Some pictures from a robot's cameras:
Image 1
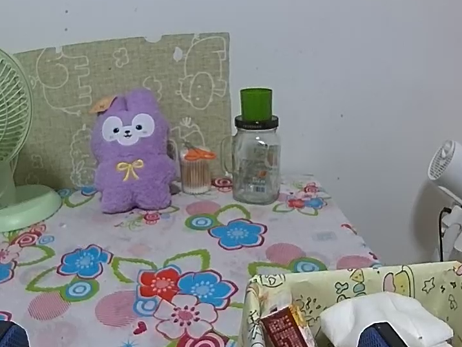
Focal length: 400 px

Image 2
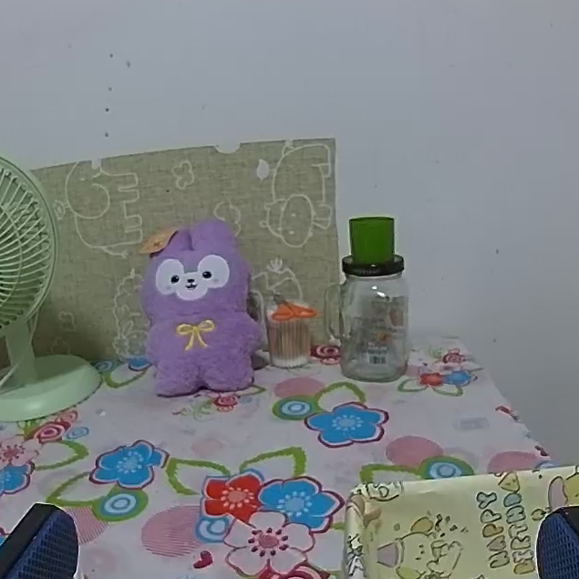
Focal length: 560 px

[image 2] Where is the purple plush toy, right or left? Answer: left
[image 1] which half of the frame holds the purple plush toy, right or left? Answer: left
